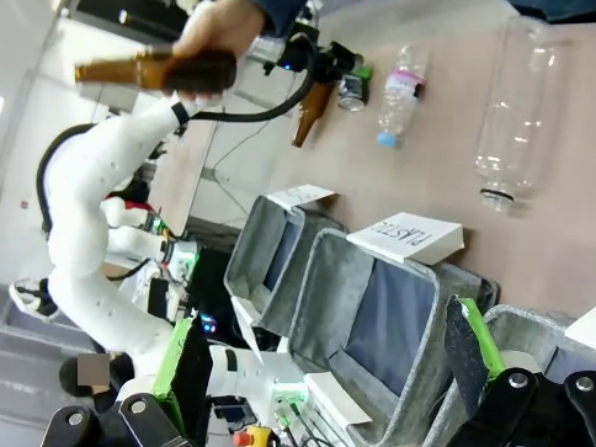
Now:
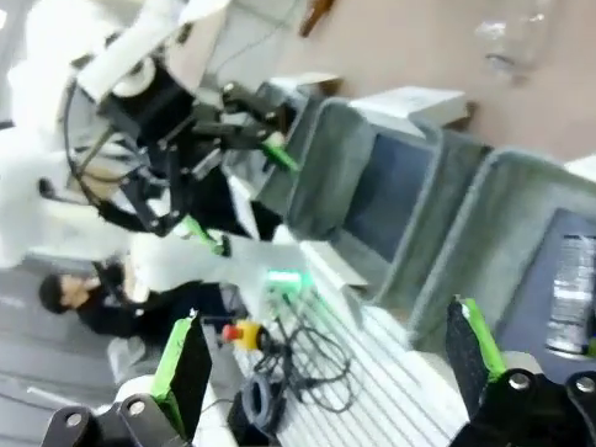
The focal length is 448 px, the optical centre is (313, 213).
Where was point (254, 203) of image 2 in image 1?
[256, 329]
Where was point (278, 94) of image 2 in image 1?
[275, 209]
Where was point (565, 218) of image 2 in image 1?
[566, 358]
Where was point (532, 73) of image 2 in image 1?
[530, 200]
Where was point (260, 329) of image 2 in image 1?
[270, 435]
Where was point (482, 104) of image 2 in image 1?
[478, 231]
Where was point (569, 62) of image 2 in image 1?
[567, 187]
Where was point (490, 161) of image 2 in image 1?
[487, 319]
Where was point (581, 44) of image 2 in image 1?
[579, 167]
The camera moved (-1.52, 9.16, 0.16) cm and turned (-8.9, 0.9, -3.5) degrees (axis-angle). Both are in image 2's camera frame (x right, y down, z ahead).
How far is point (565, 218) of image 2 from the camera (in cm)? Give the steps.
In image 1: (566, 358)
Lens distortion: too large to triangulate
Estimated depth ≈ 39.5 cm
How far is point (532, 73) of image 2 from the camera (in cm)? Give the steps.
In image 1: (530, 200)
Lens distortion: too large to triangulate
Estimated depth ≈ 47.1 cm
